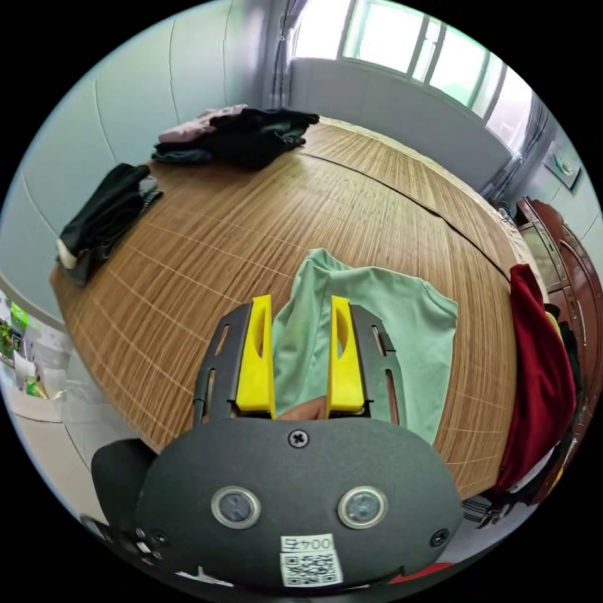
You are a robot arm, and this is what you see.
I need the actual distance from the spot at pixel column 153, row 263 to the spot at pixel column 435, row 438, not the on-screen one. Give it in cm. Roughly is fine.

67

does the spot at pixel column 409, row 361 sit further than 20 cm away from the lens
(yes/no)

Yes

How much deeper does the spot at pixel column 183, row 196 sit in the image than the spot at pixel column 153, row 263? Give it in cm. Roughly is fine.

9

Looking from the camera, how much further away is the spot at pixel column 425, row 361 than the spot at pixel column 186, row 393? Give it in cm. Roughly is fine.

6

